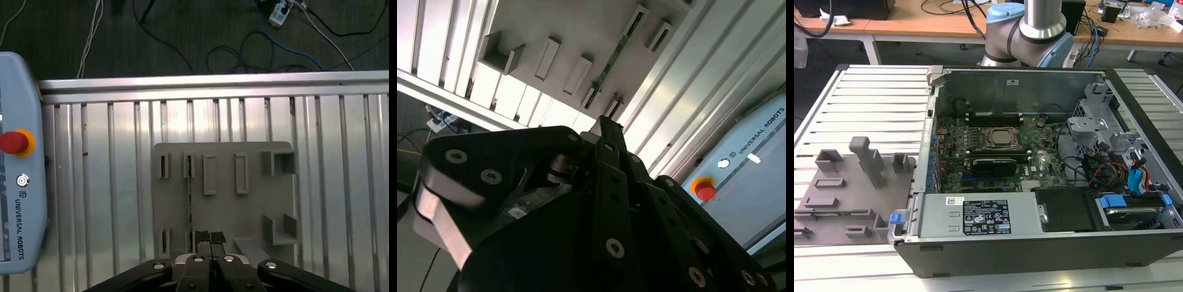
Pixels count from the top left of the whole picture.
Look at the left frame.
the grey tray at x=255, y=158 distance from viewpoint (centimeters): 35.9
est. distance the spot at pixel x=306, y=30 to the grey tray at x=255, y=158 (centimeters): 120.3
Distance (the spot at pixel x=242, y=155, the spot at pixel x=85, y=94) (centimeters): 25.0
